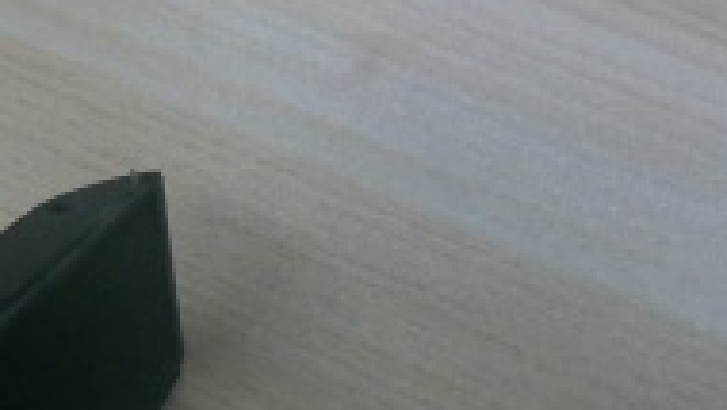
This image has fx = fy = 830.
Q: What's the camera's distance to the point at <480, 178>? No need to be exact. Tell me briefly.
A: 11 cm from the camera.
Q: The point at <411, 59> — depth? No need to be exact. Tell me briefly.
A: Maybe 11 cm.
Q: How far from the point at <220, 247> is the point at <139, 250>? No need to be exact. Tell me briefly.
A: approx 3 cm
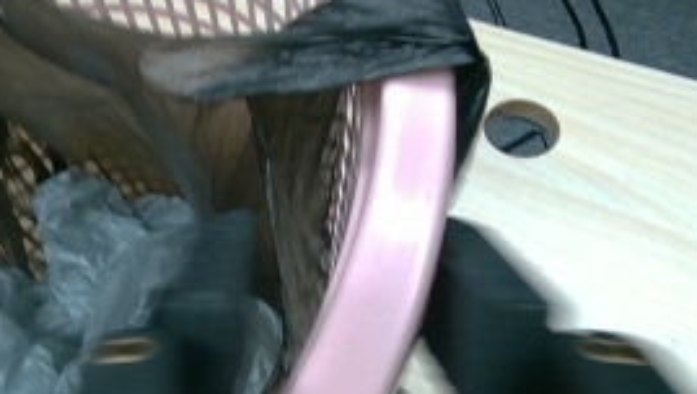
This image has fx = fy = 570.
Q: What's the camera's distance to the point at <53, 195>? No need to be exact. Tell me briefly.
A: 24 cm from the camera.
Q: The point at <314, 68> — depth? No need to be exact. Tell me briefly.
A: Maybe 8 cm.
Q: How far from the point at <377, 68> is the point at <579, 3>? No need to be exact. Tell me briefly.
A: approx 142 cm
